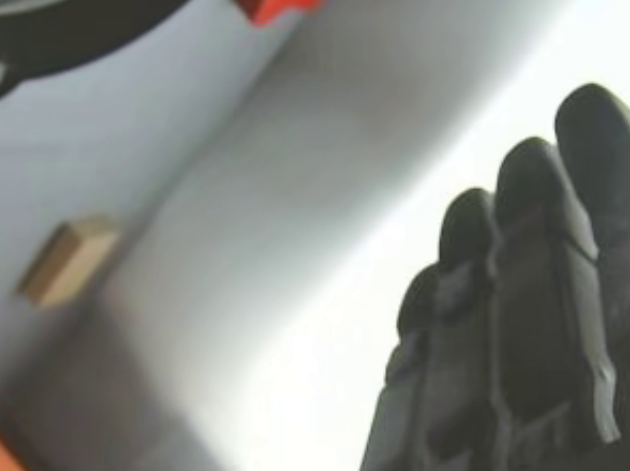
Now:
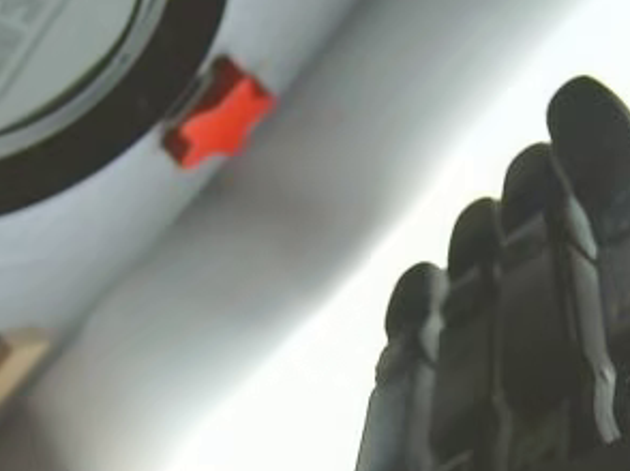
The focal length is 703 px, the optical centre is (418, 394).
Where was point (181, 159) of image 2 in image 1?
[253, 13]
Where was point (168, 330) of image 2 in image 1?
[241, 222]
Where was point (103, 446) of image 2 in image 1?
[182, 351]
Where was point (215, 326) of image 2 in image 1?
[291, 217]
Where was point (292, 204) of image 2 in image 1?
[375, 73]
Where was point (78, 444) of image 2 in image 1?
[155, 348]
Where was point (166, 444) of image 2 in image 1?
[242, 345]
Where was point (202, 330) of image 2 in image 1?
[278, 222]
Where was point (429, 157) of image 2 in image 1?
[535, 9]
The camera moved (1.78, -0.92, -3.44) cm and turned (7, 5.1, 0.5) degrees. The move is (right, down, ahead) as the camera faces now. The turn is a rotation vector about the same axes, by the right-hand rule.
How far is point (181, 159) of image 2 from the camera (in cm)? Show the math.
Same point in image 1: (253, 13)
Lens distortion: small
With the camera's turn undone = (253, 13) rotated by (-7, -5.1, -0.5) degrees = (194, 112)
Parallax in y = 112 − 159 = -47 px
Pixels from centre = 112 − 394 = -282 px
Depth = (focal length × move down − pixels from centre × move ahead) / parallax = (703 × (-0.92) − (-282) × (-3.44)) / (-47) = (-646.76 − 970.08) / (-47) = -1616.84 / (-47) = 34.4 cm
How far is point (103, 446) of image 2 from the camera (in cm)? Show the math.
Same point in image 1: (182, 351)
Lens distortion: small
With the camera's turn undone = (182, 351) rotated by (-7, -5.1, -0.5) degrees = (110, 439)
Parallax in x = 110 − 103 = 7 px, too small to triangulate
Depth ≈ 49.3 cm
